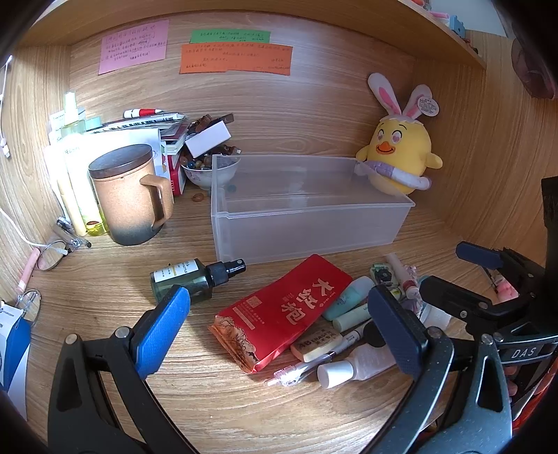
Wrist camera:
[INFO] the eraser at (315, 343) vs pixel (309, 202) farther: Pixel (309, 202)
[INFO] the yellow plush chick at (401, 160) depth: 0.353 m
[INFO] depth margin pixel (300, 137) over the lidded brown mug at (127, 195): 0.235 m
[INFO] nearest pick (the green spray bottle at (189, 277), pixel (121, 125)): The green spray bottle at (189, 277)
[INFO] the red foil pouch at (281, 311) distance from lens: 0.174 m
